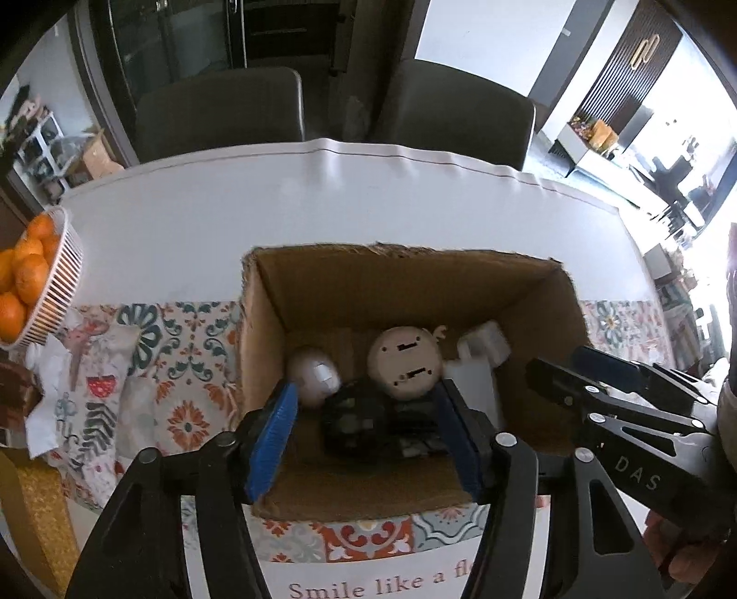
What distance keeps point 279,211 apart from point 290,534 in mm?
384

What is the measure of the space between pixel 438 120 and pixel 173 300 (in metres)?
0.625

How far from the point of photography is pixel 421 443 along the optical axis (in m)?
0.229

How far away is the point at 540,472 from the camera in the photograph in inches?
2.45

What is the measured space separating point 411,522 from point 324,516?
18.6 cm

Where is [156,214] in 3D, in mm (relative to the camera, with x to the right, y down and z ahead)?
(-318, -151, 325)

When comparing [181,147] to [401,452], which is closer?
[401,452]

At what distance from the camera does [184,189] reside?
347mm

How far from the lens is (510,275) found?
196 mm

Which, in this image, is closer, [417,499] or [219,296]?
[417,499]

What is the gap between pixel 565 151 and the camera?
1722mm

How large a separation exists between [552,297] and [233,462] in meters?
0.242

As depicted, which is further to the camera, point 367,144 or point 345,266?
point 367,144

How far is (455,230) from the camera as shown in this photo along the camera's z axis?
374 mm

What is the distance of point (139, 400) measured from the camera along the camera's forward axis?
23.6 cm

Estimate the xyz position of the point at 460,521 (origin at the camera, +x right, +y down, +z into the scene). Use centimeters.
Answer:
(10.5, 22.9, 23.6)

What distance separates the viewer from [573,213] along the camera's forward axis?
0.453 m
